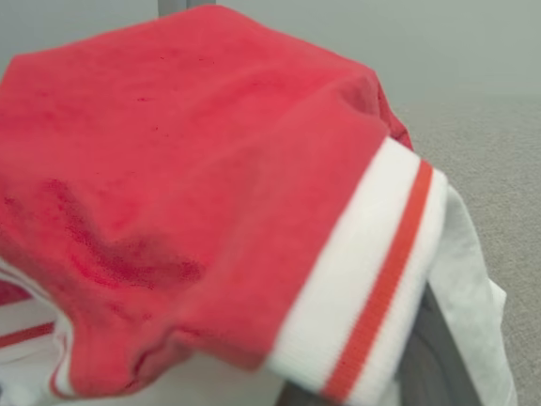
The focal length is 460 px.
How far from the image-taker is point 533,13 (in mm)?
709

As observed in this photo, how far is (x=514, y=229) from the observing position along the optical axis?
25.0 centimetres

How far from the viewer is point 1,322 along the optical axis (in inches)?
6.00

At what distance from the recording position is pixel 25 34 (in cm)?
50.2

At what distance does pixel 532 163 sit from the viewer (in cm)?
31.7

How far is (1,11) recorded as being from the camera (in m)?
0.483

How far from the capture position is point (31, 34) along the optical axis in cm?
50.4
